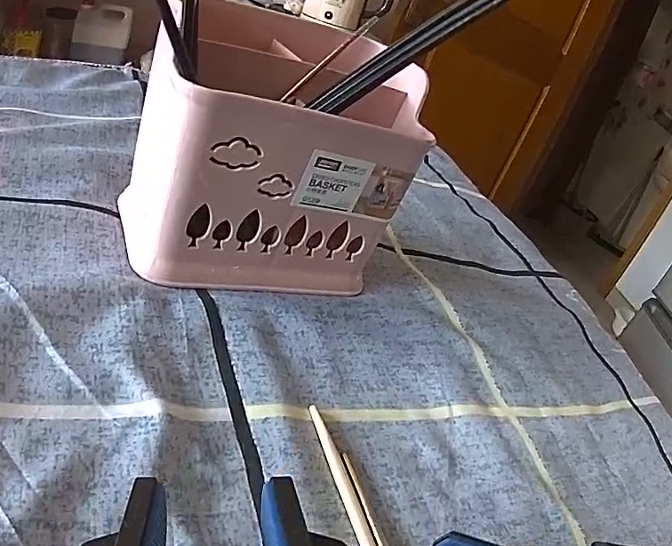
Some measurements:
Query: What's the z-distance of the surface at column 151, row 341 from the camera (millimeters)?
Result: 238 mm
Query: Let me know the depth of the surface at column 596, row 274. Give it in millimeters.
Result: 3113 mm
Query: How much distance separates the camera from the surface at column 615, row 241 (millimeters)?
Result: 3779 mm
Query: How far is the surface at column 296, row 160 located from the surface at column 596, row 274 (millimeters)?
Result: 3283 mm
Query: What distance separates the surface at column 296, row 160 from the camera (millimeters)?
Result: 270 mm
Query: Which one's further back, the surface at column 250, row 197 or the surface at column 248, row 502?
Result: the surface at column 250, row 197
